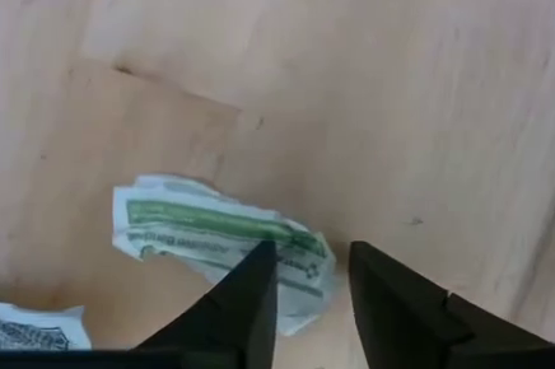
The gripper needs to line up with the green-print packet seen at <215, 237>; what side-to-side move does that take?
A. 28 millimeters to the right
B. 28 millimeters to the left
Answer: B
